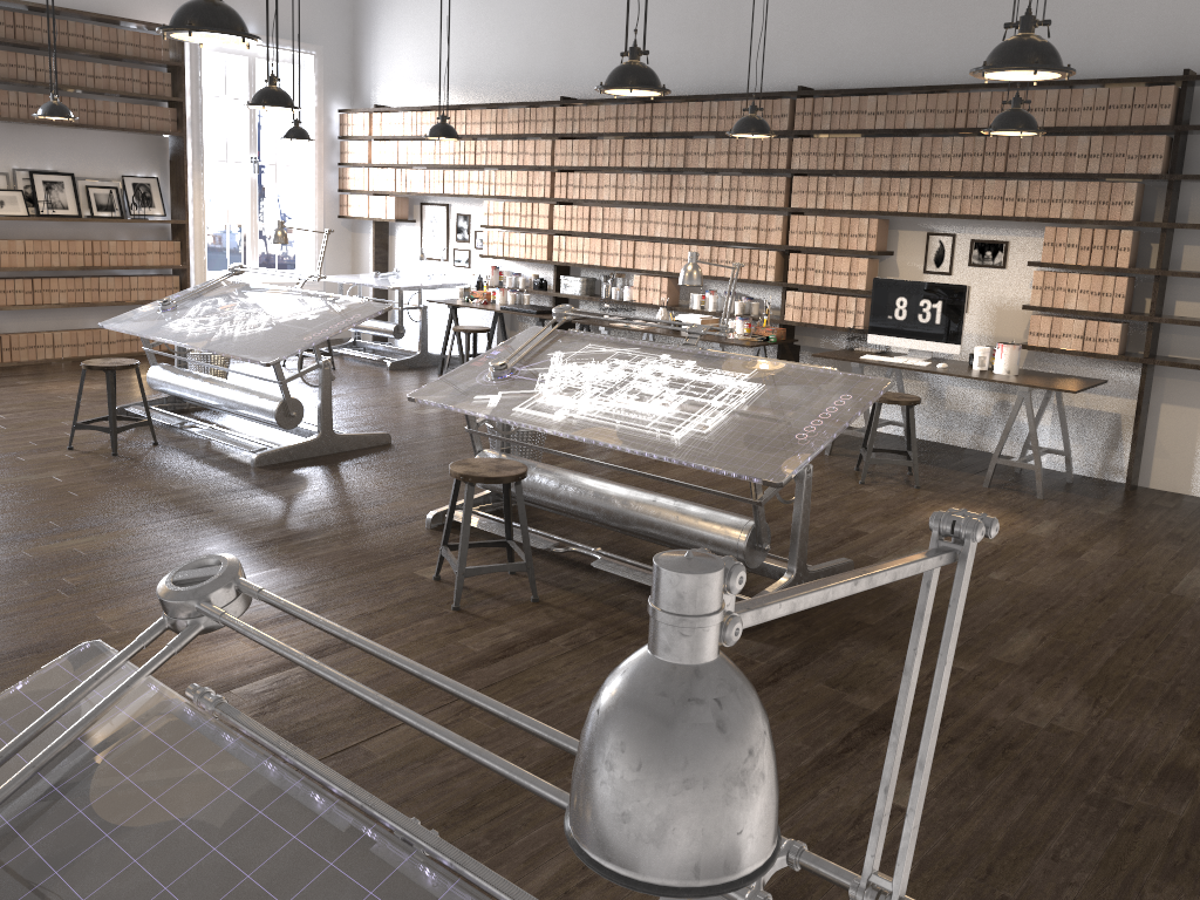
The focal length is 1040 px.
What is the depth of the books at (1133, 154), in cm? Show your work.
Endpoints: (1136, 134), (1130, 174)
Real size ~ 23.8 cm
Size in pixels = sqrt((1136 - 1130)**2 + (174 - 134)**2) = 40 px
Depth = focal length * real size / size in pixels = 1040 * 23.8 / 40 = 618.8 cm
